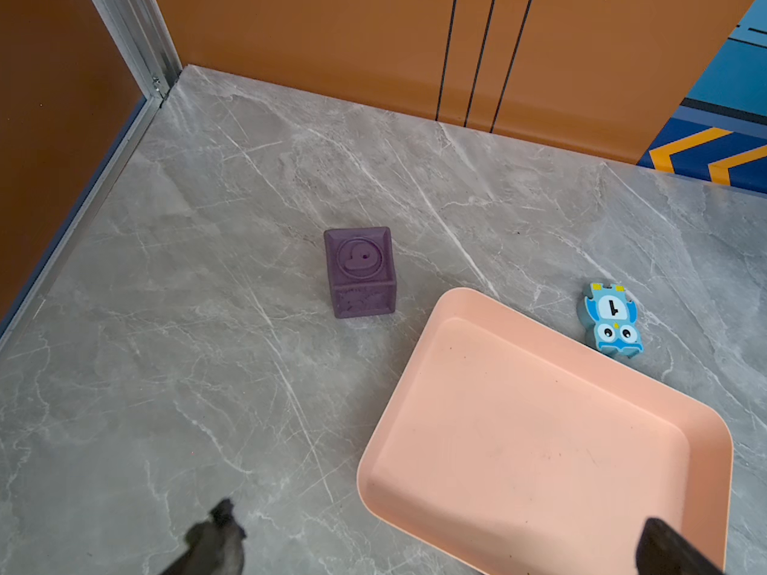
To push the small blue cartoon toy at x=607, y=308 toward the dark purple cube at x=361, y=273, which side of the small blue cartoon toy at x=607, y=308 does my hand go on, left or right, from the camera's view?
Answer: right
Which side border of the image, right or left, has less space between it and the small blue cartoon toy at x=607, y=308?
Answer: right
